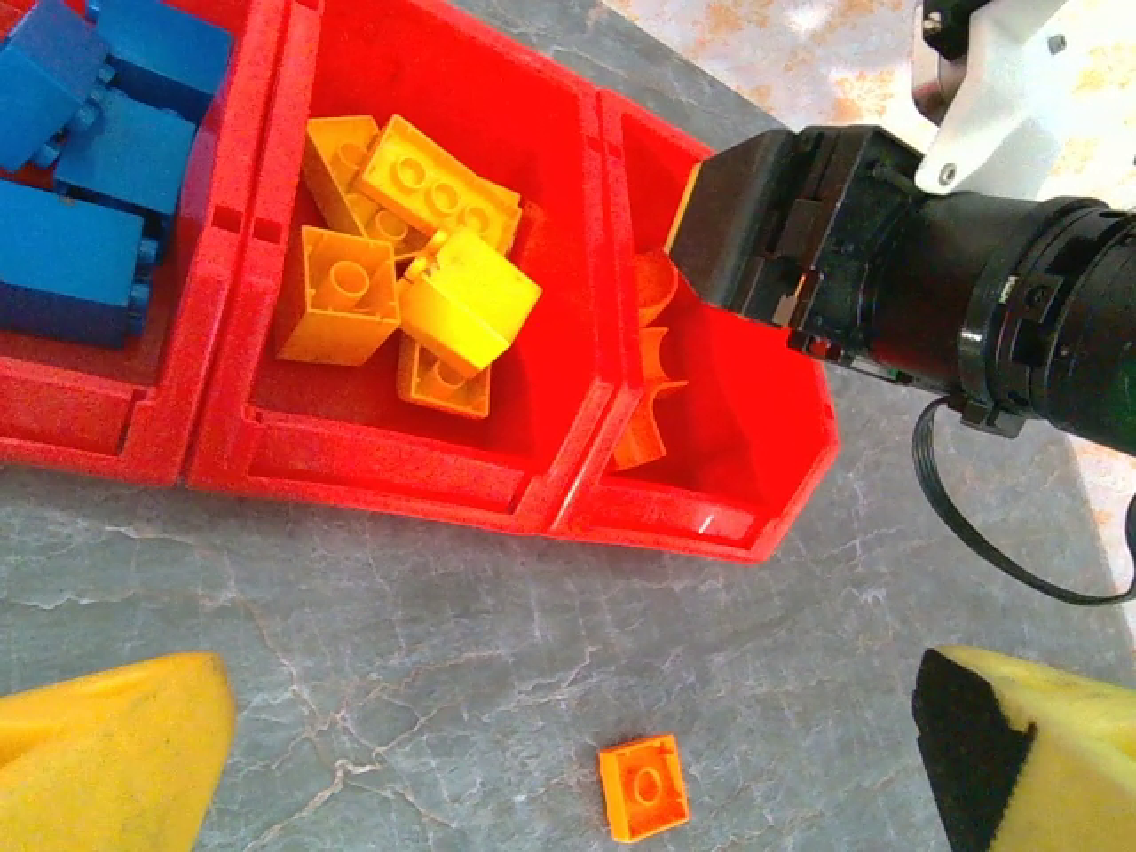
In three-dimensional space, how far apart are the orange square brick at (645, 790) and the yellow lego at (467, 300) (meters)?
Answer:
About 0.20 meters.
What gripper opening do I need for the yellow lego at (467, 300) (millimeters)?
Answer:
Roughly 43 millimeters.
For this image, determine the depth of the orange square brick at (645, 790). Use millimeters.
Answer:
The camera is 270 millimeters from the orange square brick at (645, 790).
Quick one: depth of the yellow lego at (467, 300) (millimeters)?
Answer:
Roughly 238 millimeters.
